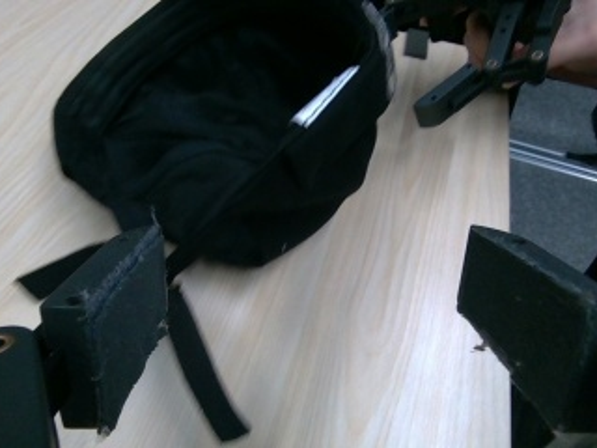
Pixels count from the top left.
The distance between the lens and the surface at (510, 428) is 19.4cm.
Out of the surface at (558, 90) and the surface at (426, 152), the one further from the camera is the surface at (558, 90).
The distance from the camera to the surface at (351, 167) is 20.5cm.
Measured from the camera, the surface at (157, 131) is 26.9cm away.
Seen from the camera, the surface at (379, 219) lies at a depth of 25.9cm.
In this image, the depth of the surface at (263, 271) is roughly 22.9cm.
